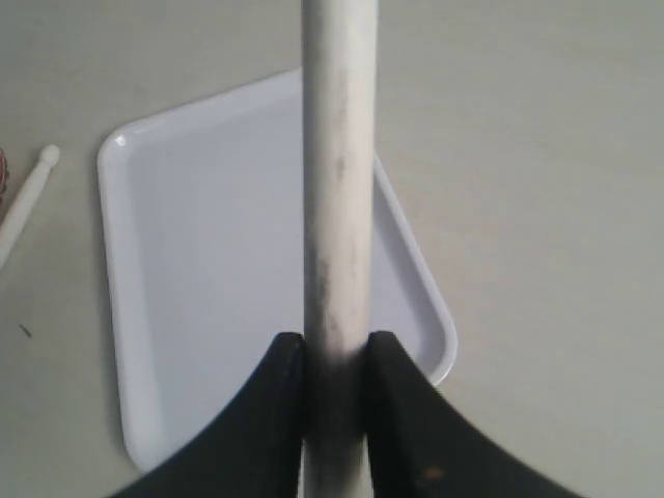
**How do the spot at pixel [365, 277] and the spot at pixel [184, 309] compare, which is closer to the camera?**
spot at pixel [365, 277]

**The spot at pixel [411, 270] — depth in millimeters? Just the number.**
323

**Can you tell me which is farther away, the spot at pixel [23, 39] or the spot at pixel [47, 343]?**
spot at pixel [23, 39]

**Is the spot at pixel [592, 213] less than 200 mm away from where the picture was taken? (Y/N)**
N

